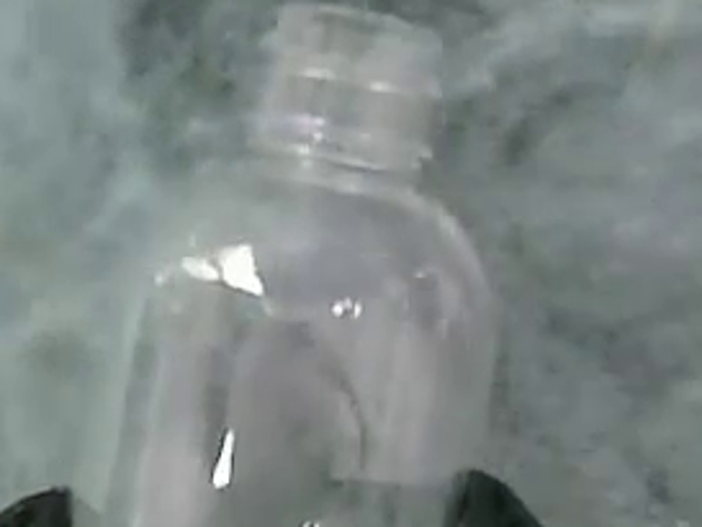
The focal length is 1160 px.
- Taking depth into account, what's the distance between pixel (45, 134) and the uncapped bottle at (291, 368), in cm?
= 4.8
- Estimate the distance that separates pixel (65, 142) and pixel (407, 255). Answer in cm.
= 5.0
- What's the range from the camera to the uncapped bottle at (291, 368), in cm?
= 13.4
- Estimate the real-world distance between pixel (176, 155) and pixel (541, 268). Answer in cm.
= 4.8
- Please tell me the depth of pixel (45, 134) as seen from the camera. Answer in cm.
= 15.2
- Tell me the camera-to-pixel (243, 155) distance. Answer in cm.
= 14.0
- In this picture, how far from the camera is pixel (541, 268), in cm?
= 14.5
